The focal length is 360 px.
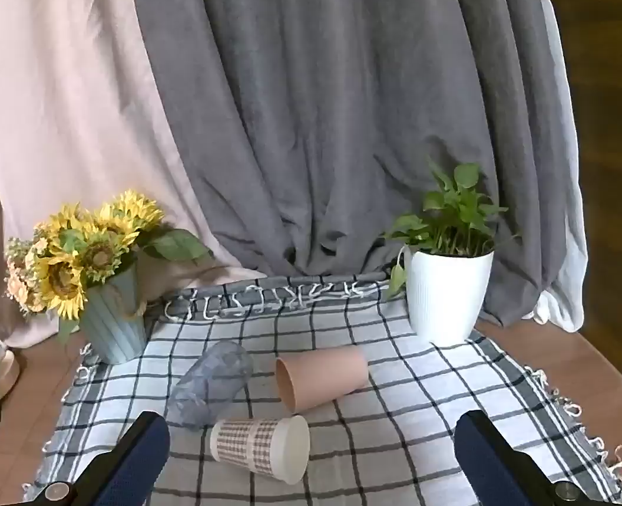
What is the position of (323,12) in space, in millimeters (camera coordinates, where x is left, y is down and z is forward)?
(-19, -386, 484)

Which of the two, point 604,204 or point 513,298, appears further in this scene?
point 513,298

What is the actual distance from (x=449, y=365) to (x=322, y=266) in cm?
31.0

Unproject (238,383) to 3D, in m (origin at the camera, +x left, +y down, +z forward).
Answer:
(0.096, 0.170, 0.450)

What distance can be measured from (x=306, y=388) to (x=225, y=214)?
0.408 m

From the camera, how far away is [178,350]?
23.11 inches

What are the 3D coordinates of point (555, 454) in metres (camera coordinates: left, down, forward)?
(-0.294, 0.224, 0.308)

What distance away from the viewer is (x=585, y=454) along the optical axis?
0.966 ft

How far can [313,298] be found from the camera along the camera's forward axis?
0.688 m

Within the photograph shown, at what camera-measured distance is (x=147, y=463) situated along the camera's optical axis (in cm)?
8.1

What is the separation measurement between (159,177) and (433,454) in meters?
0.609

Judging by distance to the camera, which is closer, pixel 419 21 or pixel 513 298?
pixel 419 21

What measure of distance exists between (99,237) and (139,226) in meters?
0.078

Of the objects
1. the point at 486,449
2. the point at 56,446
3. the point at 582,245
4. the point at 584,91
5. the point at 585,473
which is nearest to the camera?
the point at 486,449

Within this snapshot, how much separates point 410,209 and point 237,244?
354 mm

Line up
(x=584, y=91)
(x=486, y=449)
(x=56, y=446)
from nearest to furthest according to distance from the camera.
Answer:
(x=486, y=449), (x=56, y=446), (x=584, y=91)

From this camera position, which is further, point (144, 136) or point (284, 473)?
point (144, 136)

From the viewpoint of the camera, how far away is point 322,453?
36.8 centimetres

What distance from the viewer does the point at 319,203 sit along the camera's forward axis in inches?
25.35

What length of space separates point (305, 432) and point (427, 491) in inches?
5.83

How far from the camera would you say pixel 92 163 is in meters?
0.579

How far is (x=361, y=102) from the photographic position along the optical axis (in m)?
0.545

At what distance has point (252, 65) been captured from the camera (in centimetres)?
52.7
